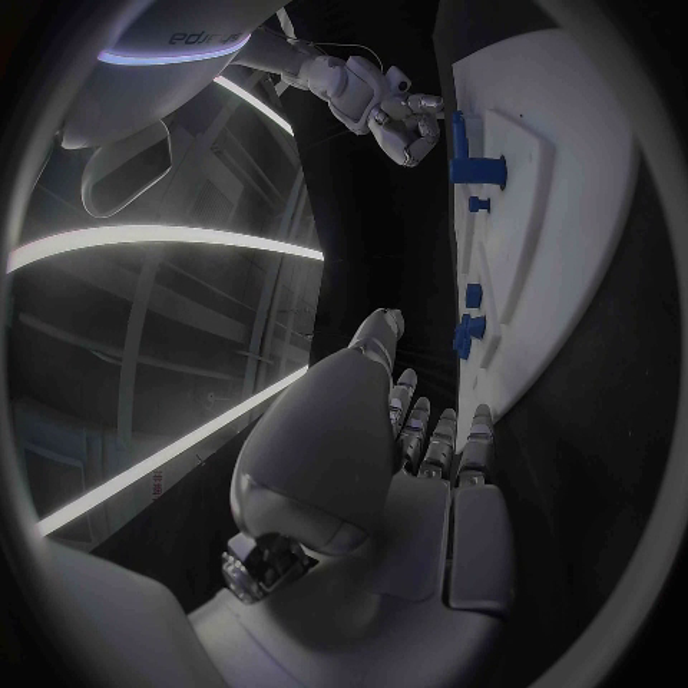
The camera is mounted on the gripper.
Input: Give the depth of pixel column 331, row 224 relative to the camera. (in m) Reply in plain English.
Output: The camera depth at pixel column 331, row 224 is 1.58m.
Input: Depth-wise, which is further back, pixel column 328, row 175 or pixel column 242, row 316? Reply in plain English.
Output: Seen from the camera, of pixel column 328, row 175 and pixel column 242, row 316 the further one is pixel column 242, row 316.
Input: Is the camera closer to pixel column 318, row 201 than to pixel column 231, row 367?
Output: yes
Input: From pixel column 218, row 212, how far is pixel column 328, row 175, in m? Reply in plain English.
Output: Pixel column 328, row 175 lies at a distance from pixel column 218, row 212 of about 1.80m.
